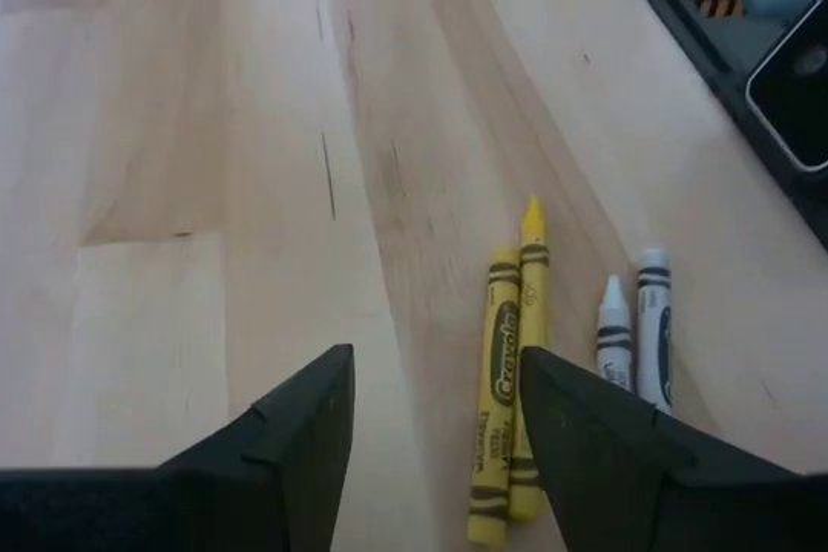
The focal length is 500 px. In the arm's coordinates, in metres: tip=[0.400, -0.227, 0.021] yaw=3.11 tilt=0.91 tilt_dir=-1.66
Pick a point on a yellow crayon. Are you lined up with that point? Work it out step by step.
Yellow crayon: pixel (499, 400)
Spot straight below the gripper: (427, 399)
Error right in the picture ≈ 0.017 m
Error up in the picture ≈ -0.002 m
Picture right, in the arm's axes = (cos(yaw), sin(yaw)) = (cos(3.11), sin(3.11)) = (-1.000, 0.032)
Picture up, in the arm's axes = (-sin(yaw), cos(yaw)) = (-0.032, -1.000)
Move = error right * picture right + error up * picture up = 0.017 * (-1.000, 0.032) + (-0.002) * (-0.032, -1.000) = (-0.017, 0.003) m
Goal = tip + move = (0.400, -0.227) + (-0.017, 0.003) = (0.383, -0.224) m
Length of the move = sqrt((-0.017)^2 + 0.003^2) = 0.017 m
Lined up (within 0.02 m)? 0.017 < 0.02, so yes
